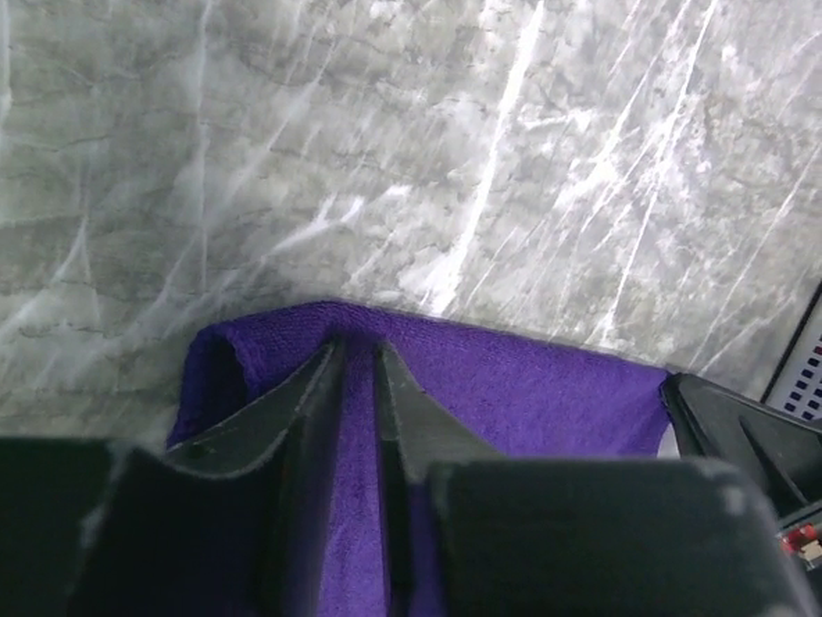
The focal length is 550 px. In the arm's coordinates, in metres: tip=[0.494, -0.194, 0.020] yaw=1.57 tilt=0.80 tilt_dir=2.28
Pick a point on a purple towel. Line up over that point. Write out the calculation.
Purple towel: pixel (536, 398)
Where the gripper would land: (354, 351)
Error right in the image ≈ 0.090 m
Error up in the image ≈ -0.051 m
Image right, in the arm's axes = (cos(yaw), sin(yaw)) = (cos(1.57), sin(1.57)) = (0.001, 1.000)
Image up, in the arm's axes = (-sin(yaw), cos(yaw)) = (-1.000, 0.001)
Move = error right × image right + error up × image up = 0.090 × (0.001, 1.000) + (-0.051) × (-1.000, 0.001) = (0.051, 0.090) m
New position = tip + move = (0.494, -0.194) + (0.051, 0.090) = (0.545, -0.104) m
Length of the move = √(0.051² + 0.090²) = 0.103 m
Already lined up (within 0.02 m)? 0.103 ≥ 0.02, so no
